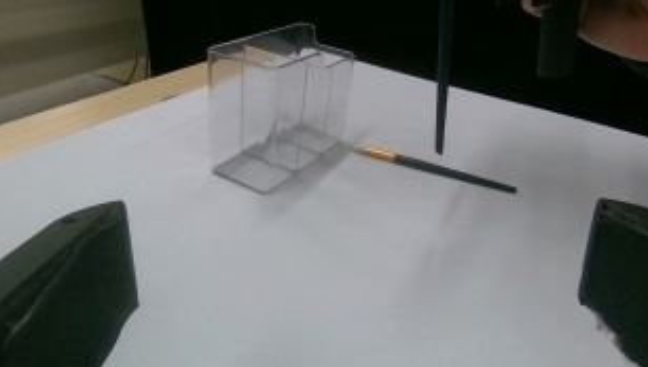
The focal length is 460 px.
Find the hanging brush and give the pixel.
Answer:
(443,71)

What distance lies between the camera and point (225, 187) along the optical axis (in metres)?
0.355

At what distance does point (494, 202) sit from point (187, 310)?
0.259m

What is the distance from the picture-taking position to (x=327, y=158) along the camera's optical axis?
416 mm

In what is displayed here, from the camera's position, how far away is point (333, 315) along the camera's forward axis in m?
0.258

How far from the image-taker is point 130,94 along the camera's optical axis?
534 mm

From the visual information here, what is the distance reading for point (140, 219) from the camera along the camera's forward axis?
310 millimetres

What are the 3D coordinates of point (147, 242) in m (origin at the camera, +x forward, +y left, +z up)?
(0.291, 0.113, -0.038)

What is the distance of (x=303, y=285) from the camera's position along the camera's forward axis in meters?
0.276

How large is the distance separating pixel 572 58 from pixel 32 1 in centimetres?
161.0

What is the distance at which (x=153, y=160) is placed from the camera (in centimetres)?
37.6

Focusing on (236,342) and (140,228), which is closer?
(236,342)

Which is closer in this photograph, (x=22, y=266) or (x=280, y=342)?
(x=22, y=266)

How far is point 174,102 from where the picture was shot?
1.567 ft

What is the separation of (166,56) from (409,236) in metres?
1.262

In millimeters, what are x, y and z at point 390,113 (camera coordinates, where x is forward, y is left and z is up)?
(516, -74, 78)

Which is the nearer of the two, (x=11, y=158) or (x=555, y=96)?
(x=11, y=158)

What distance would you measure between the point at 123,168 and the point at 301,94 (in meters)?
0.154

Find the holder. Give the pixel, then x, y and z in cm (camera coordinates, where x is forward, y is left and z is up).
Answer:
(282,107), at (32.5, 2.9, 5.4)
